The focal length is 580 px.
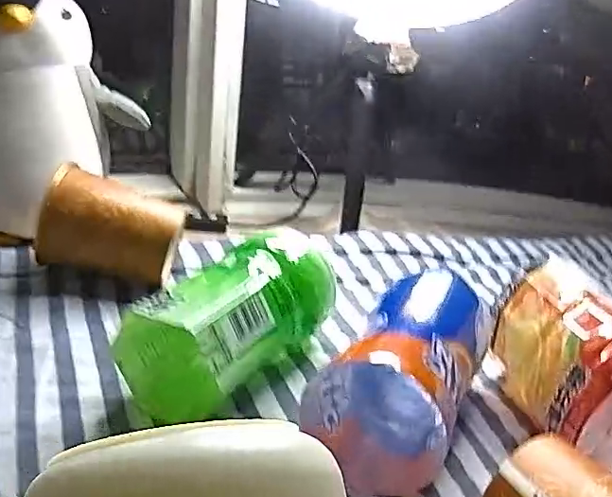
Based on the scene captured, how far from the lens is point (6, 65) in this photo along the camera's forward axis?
0.395 metres

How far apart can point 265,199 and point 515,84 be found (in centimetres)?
37.4

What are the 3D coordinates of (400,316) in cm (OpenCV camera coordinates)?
(4.5, 3.1, 27.3)

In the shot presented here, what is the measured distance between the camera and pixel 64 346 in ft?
1.011

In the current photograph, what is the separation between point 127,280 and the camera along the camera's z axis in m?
0.387

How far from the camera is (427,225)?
2.048 feet

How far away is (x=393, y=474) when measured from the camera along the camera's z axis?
228 millimetres

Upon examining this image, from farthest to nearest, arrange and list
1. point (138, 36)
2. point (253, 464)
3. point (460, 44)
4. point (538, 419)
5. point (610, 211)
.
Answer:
point (610, 211) → point (460, 44) → point (138, 36) → point (538, 419) → point (253, 464)

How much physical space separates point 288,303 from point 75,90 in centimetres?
26.5

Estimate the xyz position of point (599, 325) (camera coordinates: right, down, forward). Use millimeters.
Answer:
(148, 29, 266)

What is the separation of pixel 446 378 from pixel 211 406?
0.344 ft

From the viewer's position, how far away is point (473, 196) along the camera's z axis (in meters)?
0.720

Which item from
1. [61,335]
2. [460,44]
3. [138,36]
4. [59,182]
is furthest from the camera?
[460,44]

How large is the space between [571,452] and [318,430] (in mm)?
110

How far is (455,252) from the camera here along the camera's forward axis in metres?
0.514

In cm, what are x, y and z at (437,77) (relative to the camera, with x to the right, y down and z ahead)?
(15.8, -20.7, 66.2)

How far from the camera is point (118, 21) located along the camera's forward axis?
1.698 ft

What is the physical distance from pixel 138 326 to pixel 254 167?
36.6 cm

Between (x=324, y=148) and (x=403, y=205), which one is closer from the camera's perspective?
(x=324, y=148)

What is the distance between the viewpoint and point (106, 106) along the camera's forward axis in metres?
0.457

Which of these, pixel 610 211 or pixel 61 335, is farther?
pixel 610 211

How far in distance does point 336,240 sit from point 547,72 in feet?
1.448

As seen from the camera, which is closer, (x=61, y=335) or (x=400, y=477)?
(x=400, y=477)
